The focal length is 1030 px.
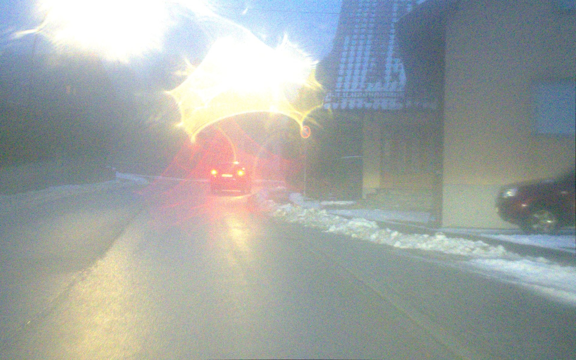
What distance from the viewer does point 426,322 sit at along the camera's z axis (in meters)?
10.2

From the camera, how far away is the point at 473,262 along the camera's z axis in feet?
54.7

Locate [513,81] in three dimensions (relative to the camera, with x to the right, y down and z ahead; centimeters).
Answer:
(510, -211, 2304)

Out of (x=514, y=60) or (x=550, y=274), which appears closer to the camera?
(x=550, y=274)

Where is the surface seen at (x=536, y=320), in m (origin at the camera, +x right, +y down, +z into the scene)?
(2.51, 1.44, 10.31)

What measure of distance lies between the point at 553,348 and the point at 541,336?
2.28ft

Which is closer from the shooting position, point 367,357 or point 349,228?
point 367,357

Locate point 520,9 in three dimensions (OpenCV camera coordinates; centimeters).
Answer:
(527, -372, 2312)

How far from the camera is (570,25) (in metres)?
22.9

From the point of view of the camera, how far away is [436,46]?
2560 centimetres

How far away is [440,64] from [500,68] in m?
5.43

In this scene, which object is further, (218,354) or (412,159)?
(412,159)

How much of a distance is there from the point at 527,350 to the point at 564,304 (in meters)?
3.57

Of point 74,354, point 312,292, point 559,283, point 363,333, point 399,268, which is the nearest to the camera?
point 74,354

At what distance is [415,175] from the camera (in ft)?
105

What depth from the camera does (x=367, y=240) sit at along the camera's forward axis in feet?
69.2

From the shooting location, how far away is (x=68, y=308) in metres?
10.7

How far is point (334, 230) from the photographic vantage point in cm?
2324

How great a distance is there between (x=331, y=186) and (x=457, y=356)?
27.9 metres

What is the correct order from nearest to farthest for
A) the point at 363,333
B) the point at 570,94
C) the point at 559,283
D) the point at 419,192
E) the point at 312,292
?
the point at 363,333 < the point at 312,292 < the point at 559,283 < the point at 570,94 < the point at 419,192

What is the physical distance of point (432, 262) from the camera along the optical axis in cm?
1632

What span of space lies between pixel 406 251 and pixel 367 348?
10.3m

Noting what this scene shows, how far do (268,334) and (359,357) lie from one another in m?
1.30
